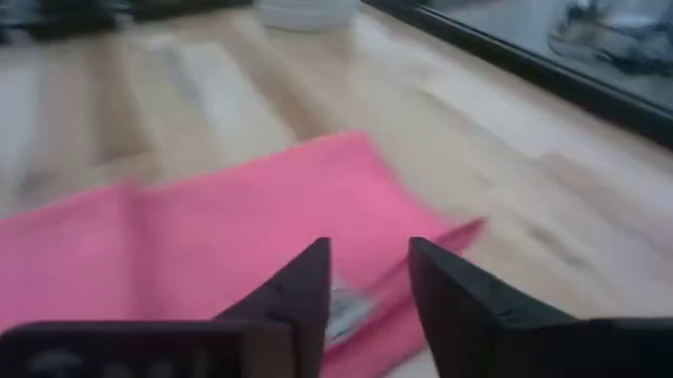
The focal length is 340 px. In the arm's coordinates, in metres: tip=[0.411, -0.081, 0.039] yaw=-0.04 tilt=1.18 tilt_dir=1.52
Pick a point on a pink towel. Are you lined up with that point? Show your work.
Pink towel: pixel (155, 253)
Where the gripper would land if lowered straight down: (360, 325)
Gap right in the image: about -0.108 m
Gap up in the image: about 0.041 m
Image right, in the arm's axes = (cos(yaw), sin(yaw)) = (cos(-0.04), sin(-0.04)) = (0.999, -0.040)
Image up, in the arm's axes = (-sin(yaw), cos(yaw)) = (0.040, 0.999)
Move = gap right * image right + gap up * image up = -0.108 * (0.999, -0.040) + 0.041 * (0.040, 0.999) = (-0.106, 0.045) m
New position = tip + move = (0.411, -0.081) + (-0.106, 0.045) = (0.305, -0.036) m
Distance to move = sqrt((-0.106)^2 + 0.045^2) = 0.115 m
Lined up (within 0.02 m)? 0.115 >= 0.02, so no
